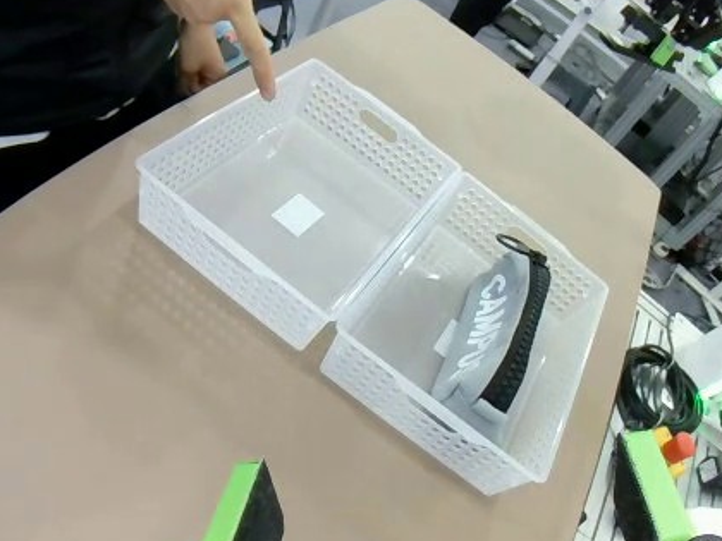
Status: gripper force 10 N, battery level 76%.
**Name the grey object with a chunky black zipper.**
A pencil case

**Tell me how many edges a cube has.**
A cube has 12 edges.

**please estimate depth for pixel x=477, y=500
(Unit: millimeters) Number only.**
522

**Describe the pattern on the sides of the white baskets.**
Rows of small holes

**Let me know the depth of pixel x=452, y=148. (Unit: millimeters) Number only.**
828

**So how much further back is pixel x=605, y=119 than the grey bag located at x=485, y=339, then, in millimeters? Number only.**
2102

**What's the as-the-crow-flies distance from the grey bag located at x=485, y=339 to pixel x=477, y=500, in millimeters? Number only.**
148

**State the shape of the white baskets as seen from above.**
The white baskets are rectangular with rounded corners.

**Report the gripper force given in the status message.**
The gripper force is 10 N.

